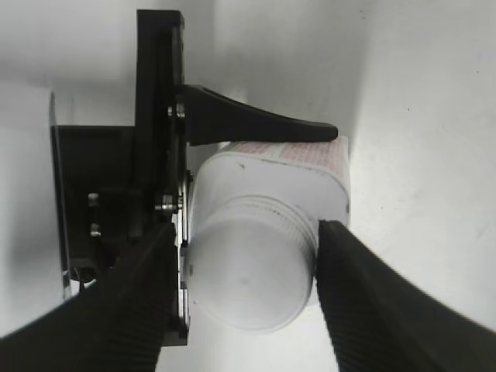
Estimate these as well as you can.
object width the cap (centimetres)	3.8
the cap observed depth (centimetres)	11.2
